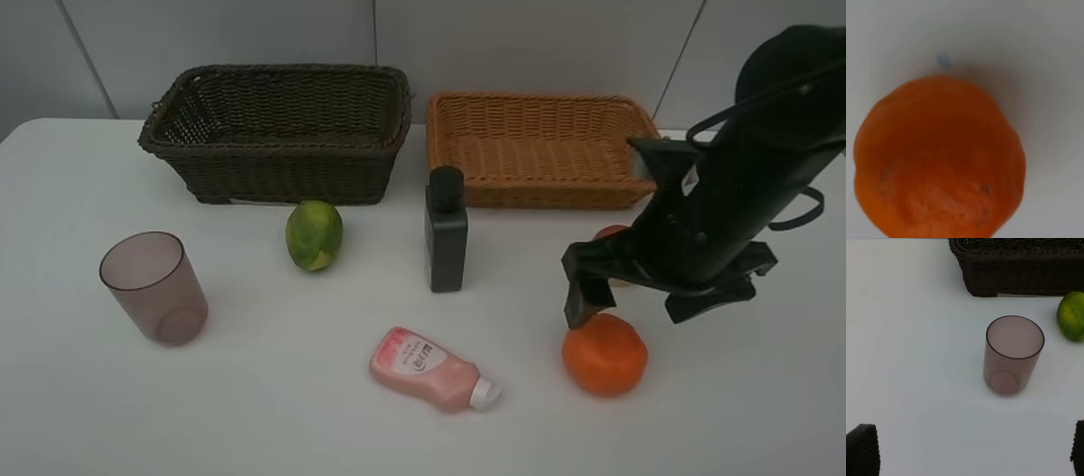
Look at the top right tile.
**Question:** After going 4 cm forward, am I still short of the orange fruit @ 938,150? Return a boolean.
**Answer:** False

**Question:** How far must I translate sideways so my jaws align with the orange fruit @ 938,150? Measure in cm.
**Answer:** Left by 0.3 cm.

